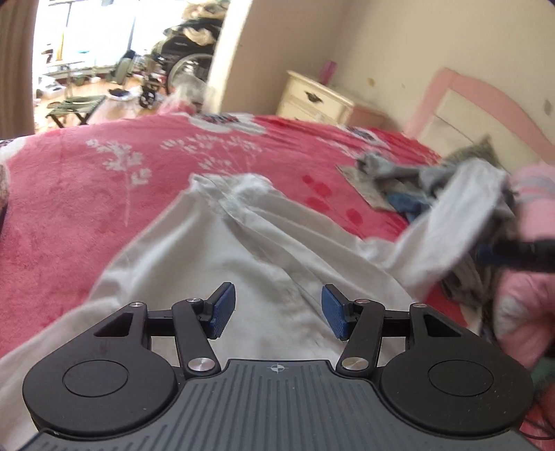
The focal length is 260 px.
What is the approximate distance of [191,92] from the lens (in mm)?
1555

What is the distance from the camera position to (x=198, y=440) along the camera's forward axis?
3.8cm

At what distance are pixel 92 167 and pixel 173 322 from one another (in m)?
0.395

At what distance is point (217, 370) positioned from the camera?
2.47 inches

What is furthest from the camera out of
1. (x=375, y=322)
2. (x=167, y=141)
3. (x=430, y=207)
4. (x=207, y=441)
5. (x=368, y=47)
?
(x=368, y=47)

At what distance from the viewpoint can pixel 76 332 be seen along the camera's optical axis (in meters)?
0.169

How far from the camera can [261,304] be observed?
0.275 metres

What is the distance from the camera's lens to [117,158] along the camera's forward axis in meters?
0.381

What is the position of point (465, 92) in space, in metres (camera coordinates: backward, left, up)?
(-0.976, -0.999, 0.730)

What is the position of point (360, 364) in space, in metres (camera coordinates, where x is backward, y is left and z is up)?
(-0.064, -0.023, -0.038)

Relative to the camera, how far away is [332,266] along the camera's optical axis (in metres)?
0.343

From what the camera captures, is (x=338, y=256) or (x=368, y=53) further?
(x=368, y=53)

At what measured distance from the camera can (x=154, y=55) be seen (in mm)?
1464

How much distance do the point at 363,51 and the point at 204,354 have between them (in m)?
1.975

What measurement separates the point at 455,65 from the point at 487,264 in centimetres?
129.0

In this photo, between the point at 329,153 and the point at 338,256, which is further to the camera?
the point at 329,153

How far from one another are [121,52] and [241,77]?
1882 millimetres
